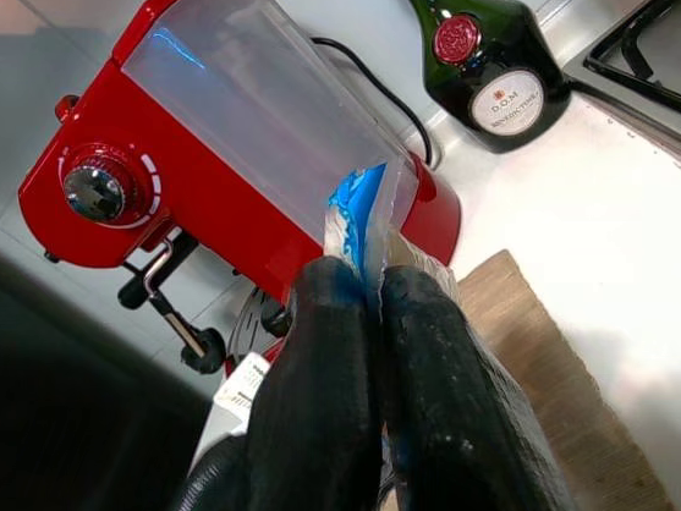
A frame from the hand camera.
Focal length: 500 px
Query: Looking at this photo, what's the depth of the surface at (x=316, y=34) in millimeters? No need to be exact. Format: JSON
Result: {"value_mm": 484}
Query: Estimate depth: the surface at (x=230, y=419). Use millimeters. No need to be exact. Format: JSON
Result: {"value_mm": 501}
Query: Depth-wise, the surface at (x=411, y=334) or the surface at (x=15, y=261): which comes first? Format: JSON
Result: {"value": "surface at (x=411, y=334)"}
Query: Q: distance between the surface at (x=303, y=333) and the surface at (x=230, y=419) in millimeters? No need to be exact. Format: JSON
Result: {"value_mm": 471}
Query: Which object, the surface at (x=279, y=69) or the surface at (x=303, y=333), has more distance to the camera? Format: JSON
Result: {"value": "surface at (x=279, y=69)"}
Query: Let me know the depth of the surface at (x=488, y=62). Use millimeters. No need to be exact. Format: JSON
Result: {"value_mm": 383}
